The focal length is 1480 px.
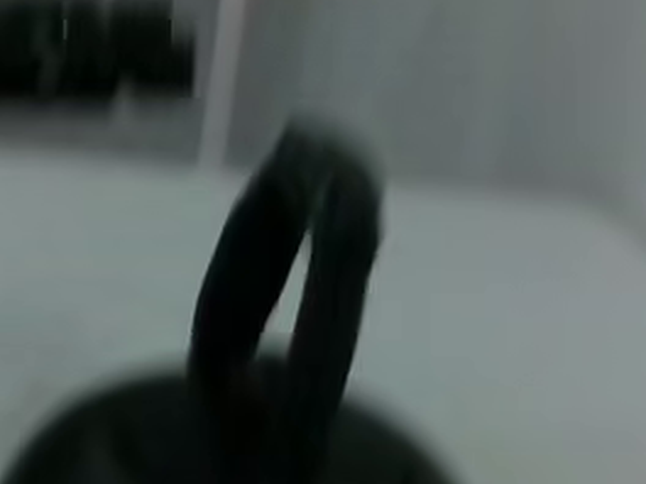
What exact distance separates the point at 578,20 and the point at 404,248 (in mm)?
206

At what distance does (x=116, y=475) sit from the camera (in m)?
0.330

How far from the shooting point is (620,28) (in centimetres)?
80.5

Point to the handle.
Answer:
[285, 287]

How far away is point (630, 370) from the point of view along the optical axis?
62.7 cm

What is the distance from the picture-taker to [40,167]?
725 mm

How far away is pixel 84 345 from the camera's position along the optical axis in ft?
1.828

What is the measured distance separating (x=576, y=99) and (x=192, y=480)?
1.844 ft

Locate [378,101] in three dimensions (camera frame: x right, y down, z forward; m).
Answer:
(0.040, -0.104, 1.126)

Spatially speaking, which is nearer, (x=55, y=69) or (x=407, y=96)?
(x=55, y=69)

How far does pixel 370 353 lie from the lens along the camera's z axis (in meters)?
0.599

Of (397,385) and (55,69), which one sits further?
(397,385)

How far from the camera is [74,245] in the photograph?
64.4 centimetres

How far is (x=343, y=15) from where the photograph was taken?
119.8cm

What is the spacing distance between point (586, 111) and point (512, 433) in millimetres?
318

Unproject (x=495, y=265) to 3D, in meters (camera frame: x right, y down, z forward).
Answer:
(0.081, 0.011, 0.711)

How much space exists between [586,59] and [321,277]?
1.856 feet

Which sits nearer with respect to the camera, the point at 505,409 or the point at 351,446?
the point at 351,446
